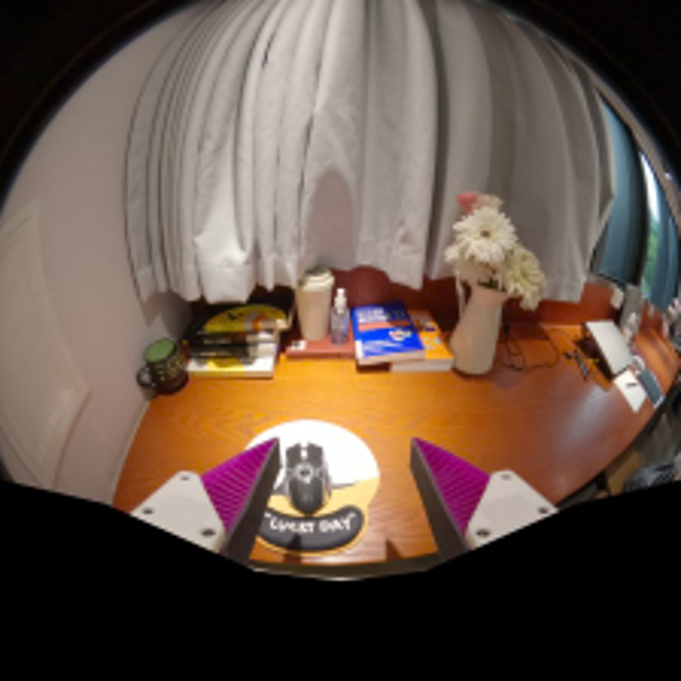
depth of the spot at pixel x=342, y=135
A rough figure will do.
Answer: 0.37 meters.
Depth check: which is nearer the camera, the spot at pixel x=281, y=363 or the spot at pixel x=418, y=120?
Answer: The spot at pixel x=418, y=120.
What's the as-the-crow-flies distance from the spot at pixel x=281, y=363 to the spot at pixel x=342, y=135? A rough figure will do.
Answer: 0.50 meters.
